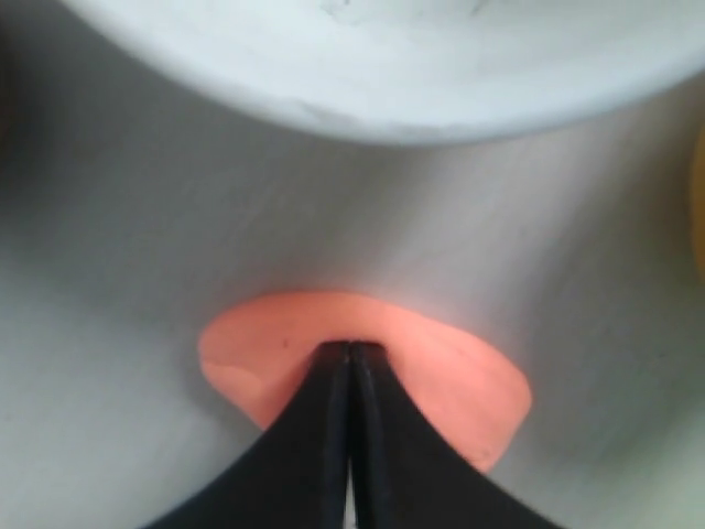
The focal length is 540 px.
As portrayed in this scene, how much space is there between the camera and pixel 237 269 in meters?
0.11

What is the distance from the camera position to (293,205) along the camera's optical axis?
4.06 inches

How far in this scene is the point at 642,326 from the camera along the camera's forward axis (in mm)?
109

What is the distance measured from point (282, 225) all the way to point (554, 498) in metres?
0.08

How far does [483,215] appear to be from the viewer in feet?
0.34

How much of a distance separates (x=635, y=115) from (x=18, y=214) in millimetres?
116

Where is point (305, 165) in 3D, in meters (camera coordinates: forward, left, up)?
(0.102, 0.008, 0.014)

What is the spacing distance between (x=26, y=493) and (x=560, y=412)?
0.11 metres

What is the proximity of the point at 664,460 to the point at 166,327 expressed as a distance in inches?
4.21

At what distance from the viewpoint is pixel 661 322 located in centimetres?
10.8

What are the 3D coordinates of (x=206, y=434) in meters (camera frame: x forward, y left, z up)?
(0.114, 0.030, -0.041)

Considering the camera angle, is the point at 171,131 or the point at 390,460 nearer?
the point at 390,460

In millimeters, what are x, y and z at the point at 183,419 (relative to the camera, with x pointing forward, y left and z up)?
(113, 35, -37)

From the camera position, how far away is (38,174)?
10.2 centimetres

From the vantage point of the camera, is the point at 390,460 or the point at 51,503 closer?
the point at 390,460

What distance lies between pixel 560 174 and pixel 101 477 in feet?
0.37

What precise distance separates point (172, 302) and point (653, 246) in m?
0.09

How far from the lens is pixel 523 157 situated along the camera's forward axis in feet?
0.33

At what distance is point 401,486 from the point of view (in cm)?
6.7

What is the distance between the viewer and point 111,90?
0.10 metres
